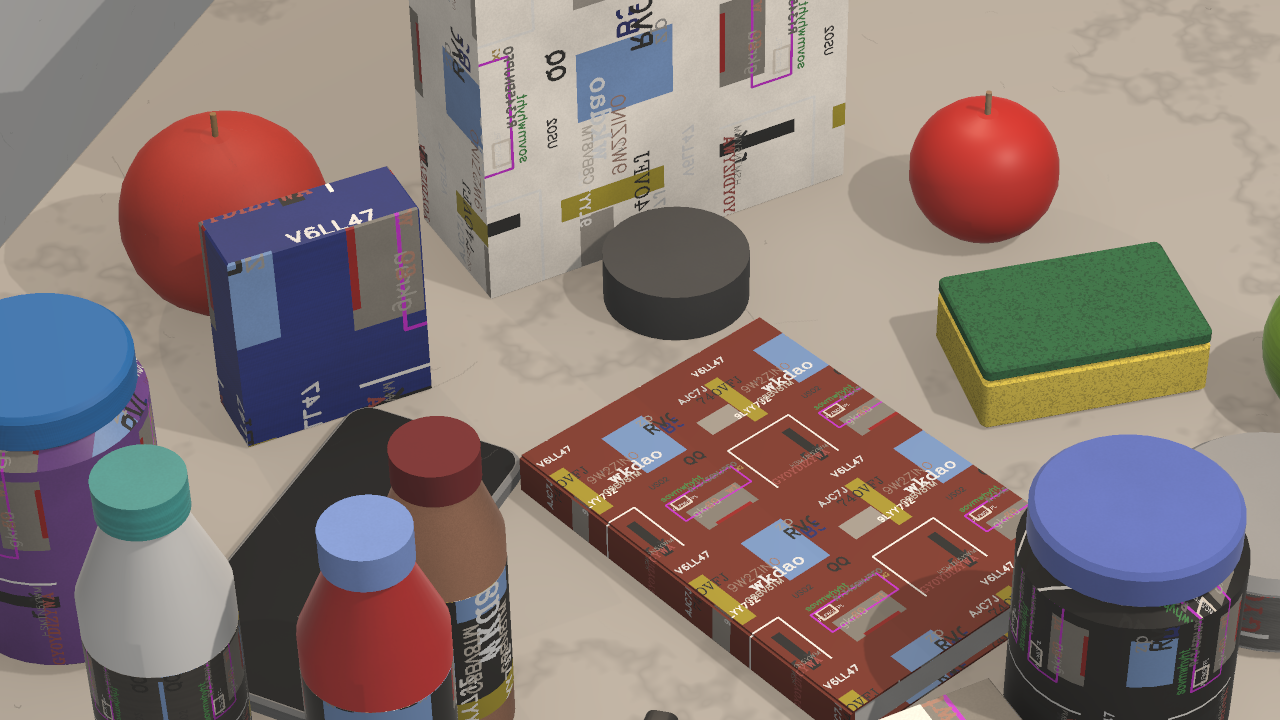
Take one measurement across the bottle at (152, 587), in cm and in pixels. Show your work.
Physical size ~ 4.9 cm
Edge pixels: (75, 597), (233, 577)
Apparent size = sqrt((233 - 75)**2 + (597 - 577)**2) = 159 px
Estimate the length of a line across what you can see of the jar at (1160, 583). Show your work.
Physical size ~ 7.5 cm
Edge pixels: (1013, 571), (1246, 590)
Apparent size = sqrt((1246 - 1013)**2 + (590 - 571)**2) = 234 px
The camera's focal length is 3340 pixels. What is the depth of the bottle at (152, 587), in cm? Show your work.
Distance = focal length * physical size / apparent size = 3340 * 4.9 / 159 = 102.9 cm
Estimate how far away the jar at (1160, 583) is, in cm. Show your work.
Distance = focal length * physical size / apparent size = 3340 * 7.5 / 234 = 107.1 cm
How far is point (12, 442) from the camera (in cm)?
110.3
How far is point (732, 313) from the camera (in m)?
1.309
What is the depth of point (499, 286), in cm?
132.4
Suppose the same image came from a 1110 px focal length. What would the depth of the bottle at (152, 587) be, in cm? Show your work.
Distance = focal length * physical size / apparent size = 1110 * 4.9 / 159 = 34.2 cm
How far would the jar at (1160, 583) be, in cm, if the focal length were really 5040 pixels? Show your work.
Distance = focal length * physical size / apparent size = 5040 * 7.5 / 234 = 161.5 cm
